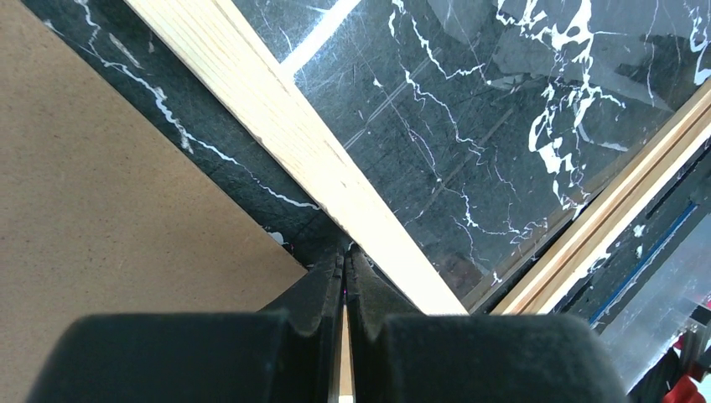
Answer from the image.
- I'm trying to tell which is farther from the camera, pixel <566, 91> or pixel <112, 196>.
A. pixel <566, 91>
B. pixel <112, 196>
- A
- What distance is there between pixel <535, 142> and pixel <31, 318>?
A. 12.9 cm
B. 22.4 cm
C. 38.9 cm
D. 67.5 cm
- B
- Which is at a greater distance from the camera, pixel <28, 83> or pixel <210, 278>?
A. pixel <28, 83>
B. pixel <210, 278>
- B
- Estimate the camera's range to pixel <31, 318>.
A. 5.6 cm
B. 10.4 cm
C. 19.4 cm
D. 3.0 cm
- B
